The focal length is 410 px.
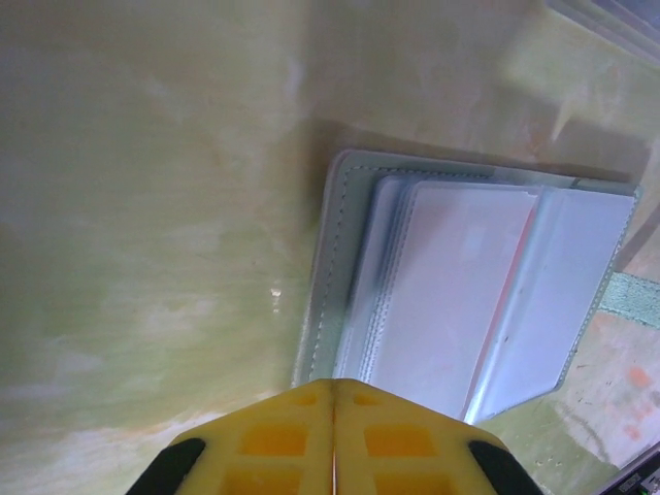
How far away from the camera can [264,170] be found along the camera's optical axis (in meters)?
0.084

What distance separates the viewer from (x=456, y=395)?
140 mm

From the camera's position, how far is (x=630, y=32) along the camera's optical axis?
129mm

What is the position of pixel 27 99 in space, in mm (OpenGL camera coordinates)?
(-45, 22, -60)

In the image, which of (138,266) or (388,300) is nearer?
(138,266)

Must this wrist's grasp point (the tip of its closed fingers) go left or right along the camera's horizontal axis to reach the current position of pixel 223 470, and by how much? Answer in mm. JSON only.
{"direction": "left", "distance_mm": 16}

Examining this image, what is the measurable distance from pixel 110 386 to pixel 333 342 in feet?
0.167

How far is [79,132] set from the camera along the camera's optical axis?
0.065 m

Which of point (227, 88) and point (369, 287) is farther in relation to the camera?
point (369, 287)

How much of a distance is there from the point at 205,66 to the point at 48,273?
0.045 meters

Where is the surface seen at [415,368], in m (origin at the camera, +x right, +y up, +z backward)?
(0.025, -0.036, -0.120)

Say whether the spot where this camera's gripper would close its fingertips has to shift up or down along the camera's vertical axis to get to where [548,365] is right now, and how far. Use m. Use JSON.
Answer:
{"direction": "down", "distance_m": 0.023}

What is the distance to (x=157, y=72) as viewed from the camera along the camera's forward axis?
6.8 cm

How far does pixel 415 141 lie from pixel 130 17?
67 mm

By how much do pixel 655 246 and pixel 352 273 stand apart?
8.25 inches

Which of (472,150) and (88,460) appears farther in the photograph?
(472,150)

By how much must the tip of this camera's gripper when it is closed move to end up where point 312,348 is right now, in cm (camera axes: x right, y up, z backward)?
(-0.5, 0.4, -0.9)

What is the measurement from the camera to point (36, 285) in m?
0.069

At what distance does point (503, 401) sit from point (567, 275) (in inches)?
2.27

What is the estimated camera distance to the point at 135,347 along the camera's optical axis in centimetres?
8.3

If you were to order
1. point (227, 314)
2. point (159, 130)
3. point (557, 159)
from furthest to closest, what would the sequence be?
point (557, 159) > point (227, 314) > point (159, 130)

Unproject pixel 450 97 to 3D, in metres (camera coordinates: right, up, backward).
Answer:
(0.031, 0.038, -0.103)

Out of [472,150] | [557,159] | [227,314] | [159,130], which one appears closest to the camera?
[159,130]

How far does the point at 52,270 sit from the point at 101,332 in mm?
16

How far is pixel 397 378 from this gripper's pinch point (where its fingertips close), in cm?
3.0

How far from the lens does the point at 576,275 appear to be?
0.160m

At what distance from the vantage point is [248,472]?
58 millimetres
